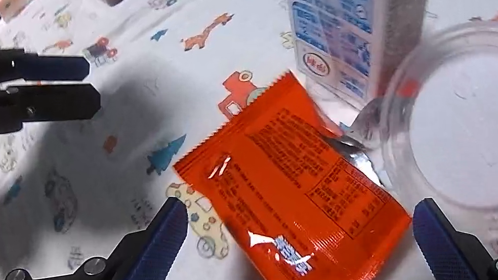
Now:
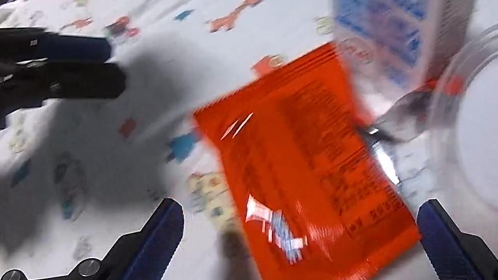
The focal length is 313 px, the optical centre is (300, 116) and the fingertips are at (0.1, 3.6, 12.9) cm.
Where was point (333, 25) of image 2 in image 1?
[294, 40]
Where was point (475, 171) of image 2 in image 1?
[431, 170]
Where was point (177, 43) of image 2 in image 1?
[153, 62]
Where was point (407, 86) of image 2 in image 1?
[364, 93]
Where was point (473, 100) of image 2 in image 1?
[423, 104]
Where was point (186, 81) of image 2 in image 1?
[163, 98]
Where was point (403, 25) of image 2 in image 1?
[354, 38]
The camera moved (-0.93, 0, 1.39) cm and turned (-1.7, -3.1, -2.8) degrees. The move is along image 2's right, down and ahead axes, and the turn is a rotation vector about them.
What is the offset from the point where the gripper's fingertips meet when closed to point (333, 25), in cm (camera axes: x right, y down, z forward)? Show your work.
In image 1: (294, 40)
Lens distortion: small
Corrected for the turn = (294, 40) rotated by (1.7, 3.1, 2.8) degrees = (315, 30)
Parallax in x = 315 - 333 = -18 px
Pixels from centre = 315 - 300 = 15 px
Depth = (focal length * move right - pixels from centre * move ahead) / parallax = (313 * (-0.93) - 15 * 1.39) / (-18) = (-291.09 - 20.85) / (-18) = -311.94 / (-18) = 17.3 cm
Right of the camera: about 1.9 cm
Down from the camera: about -5.2 cm
Offset = (right, down, depth) - fingertips = (1.9, -5.2, 17.3) - (0.1, 3.6, 12.9) = (1.8, -8.8, 4.4) cm
Is that point where the fingertips would close? no
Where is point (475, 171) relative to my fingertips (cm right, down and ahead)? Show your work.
In image 1: (431, 170)
Lens distortion: too large to triangulate
Estimated depth: about 12.5 cm
Right of the camera: about 8.0 cm
Down from the camera: about 2.5 cm
Offset = (right, down, depth) - fingertips = (8.0, 2.5, 12.5) - (0.1, 3.6, 12.9) = (7.9, -1.1, -0.4) cm
Is that point where the fingertips would close? no
